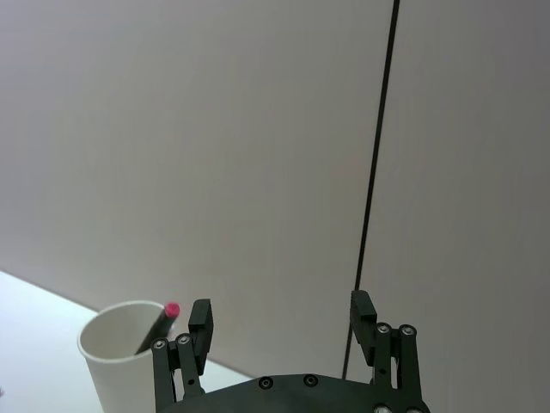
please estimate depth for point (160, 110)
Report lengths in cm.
Depth: 36.2 cm.
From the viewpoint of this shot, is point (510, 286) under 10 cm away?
no
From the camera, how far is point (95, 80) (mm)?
About 391 mm from the camera.
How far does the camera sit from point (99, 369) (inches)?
That's 11.8 in.
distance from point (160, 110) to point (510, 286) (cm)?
They're about 36.1 cm apart.
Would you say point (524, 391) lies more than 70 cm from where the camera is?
no
